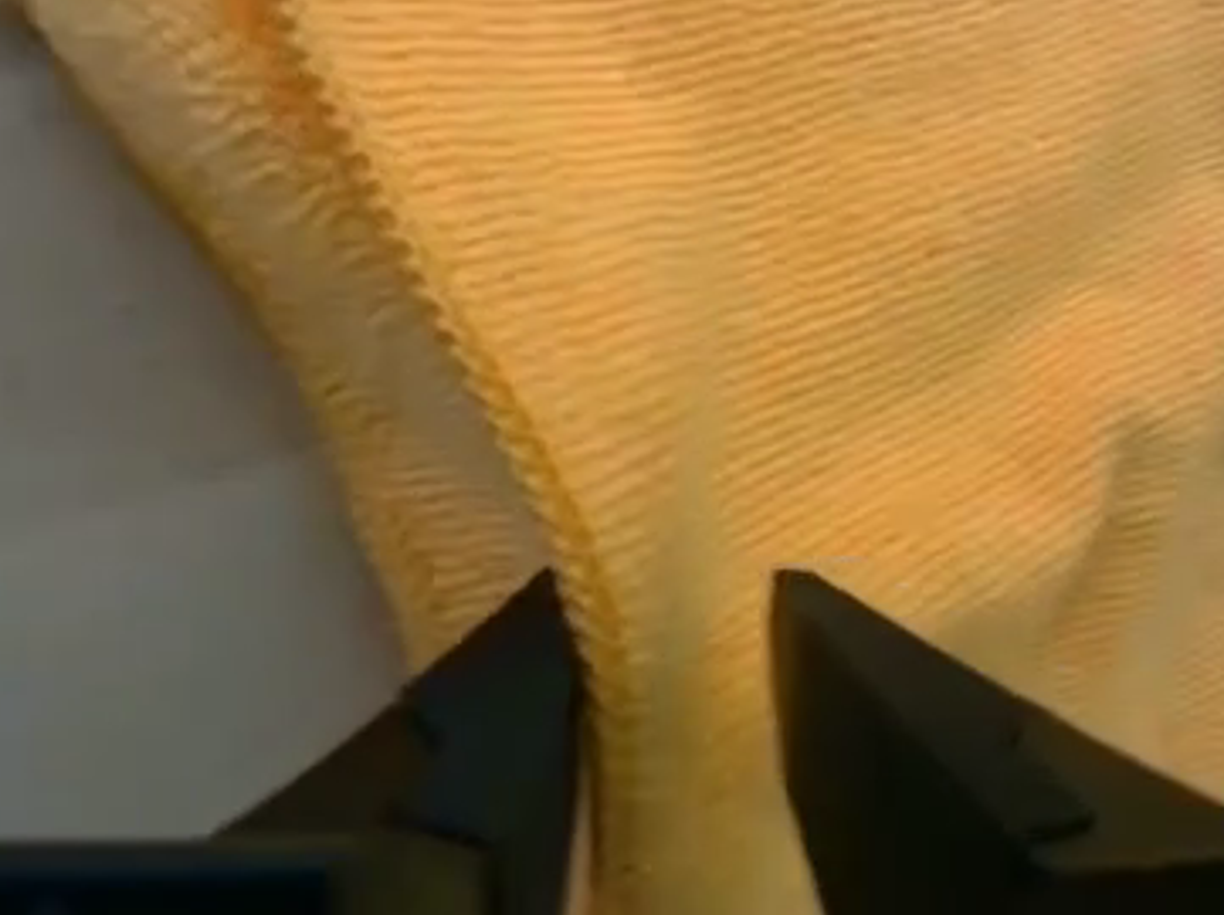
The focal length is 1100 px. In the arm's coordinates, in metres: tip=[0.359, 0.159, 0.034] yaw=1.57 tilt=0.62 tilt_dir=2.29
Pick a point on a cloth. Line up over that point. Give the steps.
Cloth: at (669, 648)
Going straight down, the gripper lands at: (675, 613)
Error right in the image ≈ -0.001 m
Error up in the image ≈ -0.004 m
Image right, in the arm's axes = (cos(yaw), sin(yaw)) = (cos(1.57), sin(1.57)) = (0.001, 1.000)
Image up, in the arm's axes = (-sin(yaw), cos(yaw)) = (-1.000, 0.001)
Move = error right × image right + error up × image up = -0.001 × (0.001, 1.000) + (-0.004) × (-1.000, 0.001) = (0.004, -0.001) m
Target = tip + move = (0.359, 0.159) + (0.004, -0.001) = (0.363, 0.158) m
Distance to move = √(0.004² + (-0.001)²) = 0.004 m
Lined up before moving (within 0.02 m)? 0.004 < 0.02, so yes
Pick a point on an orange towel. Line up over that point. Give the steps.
Orange towel: at (679, 567)
Going straight down, the gripper lands at: (675, 613)
Error right in the image ≈ 0.002 m
Error up in the image ≈ 0.004 m
Image right, in the arm's axes = (cos(yaw), sin(yaw)) = (cos(1.57), sin(1.57)) = (0.001, 1.000)
Image up, in the arm's axes = (-sin(yaw), cos(yaw)) = (-1.000, 0.001)
Move = error right × image right + error up × image up = 0.002 × (0.001, 1.000) + 0.004 × (-1.000, 0.001) = (-0.004, 0.002) m
Target = tip + move = (0.359, 0.159) + (-0.004, 0.002) = (0.355, 0.161) m
Distance to move = √((-0.004)² + 0.002²) = 0.004 m
Lined up before moving (within 0.02 m)? 0.004 < 0.02, so yes
